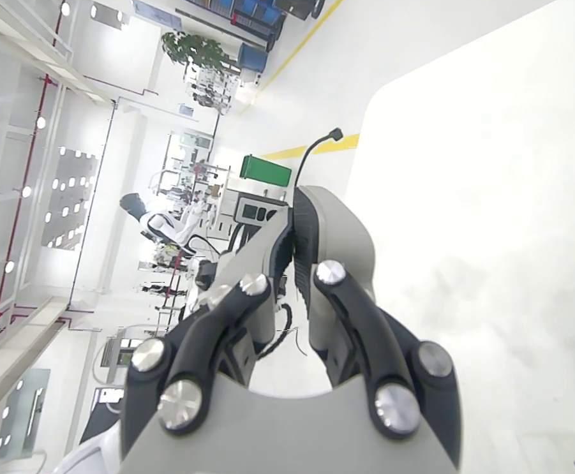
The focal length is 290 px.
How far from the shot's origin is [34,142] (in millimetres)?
5618

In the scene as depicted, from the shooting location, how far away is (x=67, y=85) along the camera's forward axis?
573.5cm

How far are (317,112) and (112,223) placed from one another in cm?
566.9

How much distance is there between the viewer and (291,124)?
3130mm

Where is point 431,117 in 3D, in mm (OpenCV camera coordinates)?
(210, -175, 390)

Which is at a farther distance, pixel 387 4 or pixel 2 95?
pixel 2 95

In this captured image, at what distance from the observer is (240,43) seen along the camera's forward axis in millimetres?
4757

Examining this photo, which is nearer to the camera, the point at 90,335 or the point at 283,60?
the point at 283,60

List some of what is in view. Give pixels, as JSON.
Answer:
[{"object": "tie", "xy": [312, 146]}]

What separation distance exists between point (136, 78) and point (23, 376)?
20.928ft

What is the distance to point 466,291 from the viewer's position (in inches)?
12.19

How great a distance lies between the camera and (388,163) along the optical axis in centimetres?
46.1

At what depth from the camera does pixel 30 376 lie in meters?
5.959

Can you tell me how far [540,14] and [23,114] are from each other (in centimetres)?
763.7

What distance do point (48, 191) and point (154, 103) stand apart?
2.839 meters

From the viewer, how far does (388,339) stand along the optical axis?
2.91 inches

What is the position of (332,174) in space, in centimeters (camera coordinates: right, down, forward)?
(33.0, -47.6, 205.7)

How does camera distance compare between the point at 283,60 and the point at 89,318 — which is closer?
the point at 283,60
